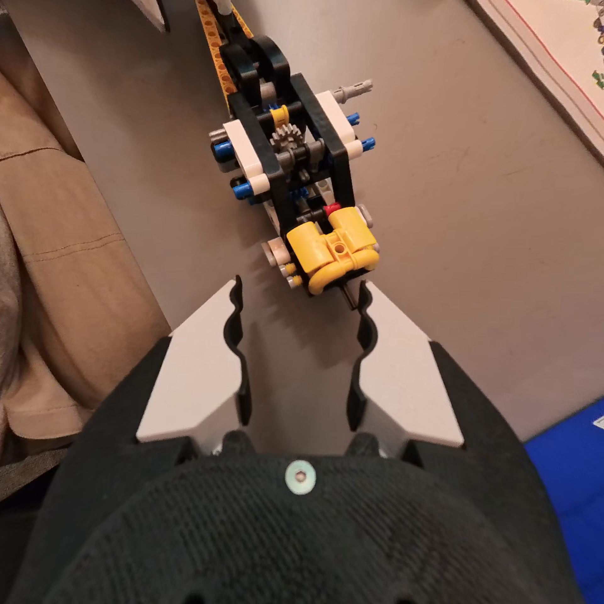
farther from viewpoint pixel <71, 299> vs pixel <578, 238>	Pixel <71, 299>.
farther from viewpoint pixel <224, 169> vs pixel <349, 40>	Pixel <349, 40>.
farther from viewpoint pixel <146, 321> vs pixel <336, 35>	Pixel <146, 321>.
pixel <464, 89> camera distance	16.9 cm.
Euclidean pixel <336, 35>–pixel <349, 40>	1.0 cm.
